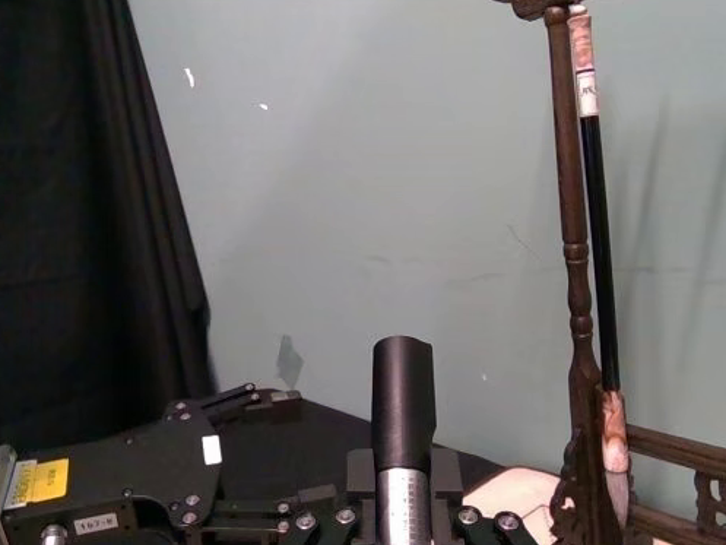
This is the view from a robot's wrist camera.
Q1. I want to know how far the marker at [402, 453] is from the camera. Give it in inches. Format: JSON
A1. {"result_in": 6.1}

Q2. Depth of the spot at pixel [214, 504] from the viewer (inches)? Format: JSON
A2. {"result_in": 10.5}

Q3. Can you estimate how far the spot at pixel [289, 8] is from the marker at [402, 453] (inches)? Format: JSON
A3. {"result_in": 23.0}

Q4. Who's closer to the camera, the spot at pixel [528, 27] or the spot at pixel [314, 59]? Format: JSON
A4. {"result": "spot at pixel [528, 27]"}

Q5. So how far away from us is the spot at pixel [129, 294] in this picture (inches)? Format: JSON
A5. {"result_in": 35.6}

